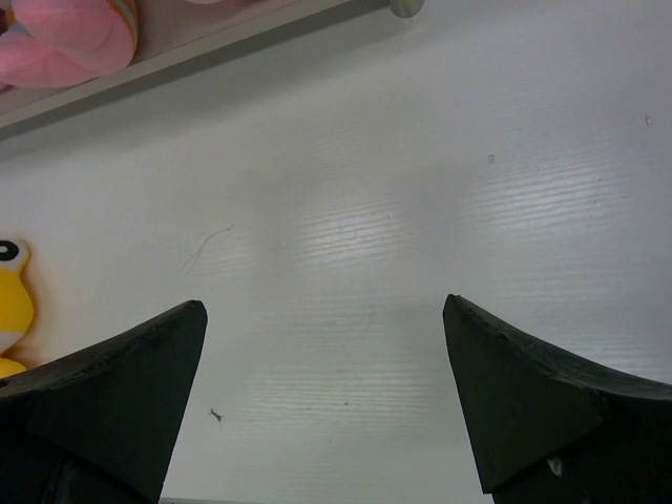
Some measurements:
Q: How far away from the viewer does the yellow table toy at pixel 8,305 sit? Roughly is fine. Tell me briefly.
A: From the lens, the yellow table toy at pixel 8,305 is about 38 cm away.
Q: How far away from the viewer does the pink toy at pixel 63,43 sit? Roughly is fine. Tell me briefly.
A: From the lens, the pink toy at pixel 63,43 is about 23 cm away.
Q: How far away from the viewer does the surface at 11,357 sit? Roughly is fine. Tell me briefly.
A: From the lens, the surface at 11,357 is about 42 cm away.
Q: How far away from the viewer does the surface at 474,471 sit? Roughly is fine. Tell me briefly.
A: From the lens, the surface at 474,471 is about 28 cm away.
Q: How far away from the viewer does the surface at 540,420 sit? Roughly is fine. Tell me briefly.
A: From the lens, the surface at 540,420 is about 8 cm away.
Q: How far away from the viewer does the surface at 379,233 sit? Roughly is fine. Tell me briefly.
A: From the lens, the surface at 379,233 is about 30 cm away.
